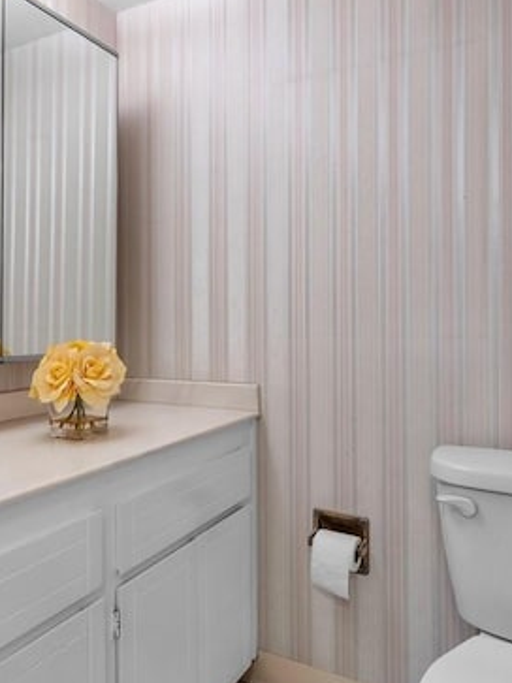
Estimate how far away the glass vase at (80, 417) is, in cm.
135.8
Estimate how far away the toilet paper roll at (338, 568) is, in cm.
151.6
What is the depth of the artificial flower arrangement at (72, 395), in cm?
134.4
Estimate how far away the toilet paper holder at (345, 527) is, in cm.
157.6
